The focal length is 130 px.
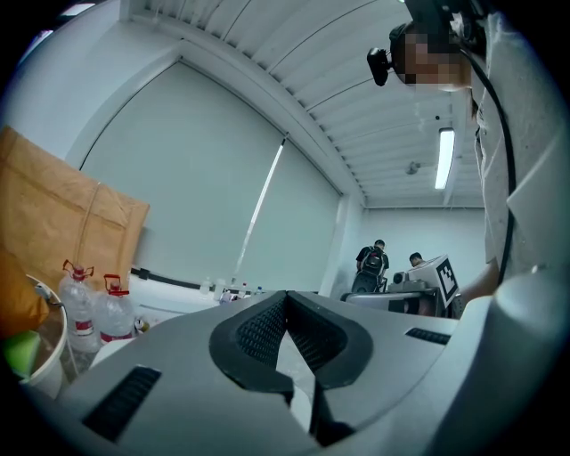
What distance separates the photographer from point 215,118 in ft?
3.73

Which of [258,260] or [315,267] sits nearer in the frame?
[258,260]

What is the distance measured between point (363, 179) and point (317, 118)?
1.70 meters

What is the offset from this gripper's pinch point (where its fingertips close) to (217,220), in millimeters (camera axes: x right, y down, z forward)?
(-677, -100, 1144)

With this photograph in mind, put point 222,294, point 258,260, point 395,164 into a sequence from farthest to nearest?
1. point 395,164
2. point 258,260
3. point 222,294

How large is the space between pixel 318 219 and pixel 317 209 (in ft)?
0.57

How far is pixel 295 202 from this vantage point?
194.8 cm

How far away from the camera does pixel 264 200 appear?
1.61 meters

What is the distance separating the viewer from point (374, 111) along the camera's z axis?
4.193 ft

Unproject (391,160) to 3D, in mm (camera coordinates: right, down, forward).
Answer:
(1913, -1162, 1917)

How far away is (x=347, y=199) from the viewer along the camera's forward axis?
108.86 inches

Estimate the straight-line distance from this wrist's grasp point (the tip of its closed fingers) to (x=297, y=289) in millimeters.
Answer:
2179

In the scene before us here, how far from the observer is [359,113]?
4.582 feet

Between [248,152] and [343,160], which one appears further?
[343,160]

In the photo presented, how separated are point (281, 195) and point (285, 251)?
0.78 m

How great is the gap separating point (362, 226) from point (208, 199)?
136.62 inches

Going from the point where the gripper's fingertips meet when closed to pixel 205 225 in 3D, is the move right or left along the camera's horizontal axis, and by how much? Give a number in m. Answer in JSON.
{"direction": "left", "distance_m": 0.769}

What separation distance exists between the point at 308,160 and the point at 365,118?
3.613 ft

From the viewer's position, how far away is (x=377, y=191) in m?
2.85

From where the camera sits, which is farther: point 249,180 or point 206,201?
point 249,180

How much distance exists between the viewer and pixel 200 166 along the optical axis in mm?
1111

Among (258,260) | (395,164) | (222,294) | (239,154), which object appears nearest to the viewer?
(222,294)

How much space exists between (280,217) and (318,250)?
1051mm

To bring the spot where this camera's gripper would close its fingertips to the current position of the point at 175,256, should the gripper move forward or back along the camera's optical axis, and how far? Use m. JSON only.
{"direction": "forward", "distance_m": 0.879}

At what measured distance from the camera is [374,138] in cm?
166.7

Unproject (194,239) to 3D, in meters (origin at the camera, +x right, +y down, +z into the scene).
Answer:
(-0.841, 0.130, 1.110)

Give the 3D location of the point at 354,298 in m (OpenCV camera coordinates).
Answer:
(0.084, 0.089, 0.140)
